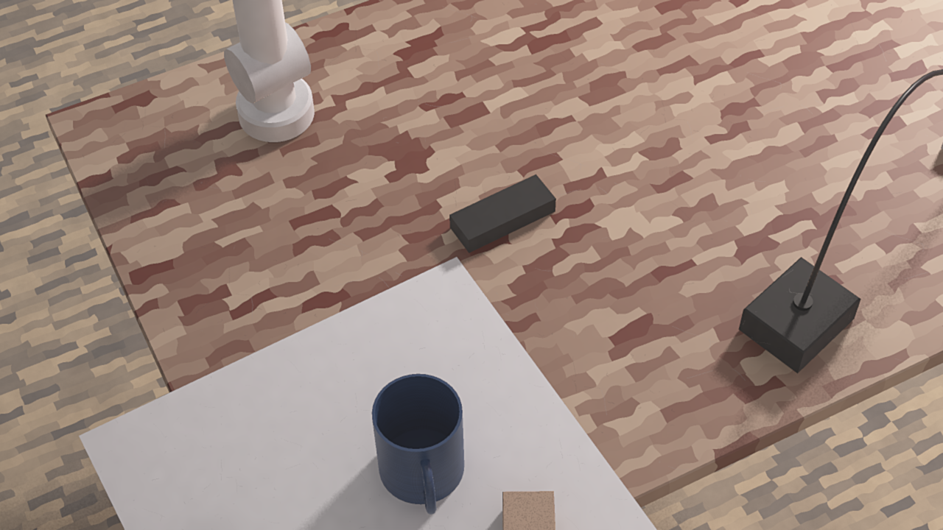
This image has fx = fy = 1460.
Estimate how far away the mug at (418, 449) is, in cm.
153.9
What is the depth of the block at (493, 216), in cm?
178.6
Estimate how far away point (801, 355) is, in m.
1.575
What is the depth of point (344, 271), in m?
1.697
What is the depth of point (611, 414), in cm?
157.6
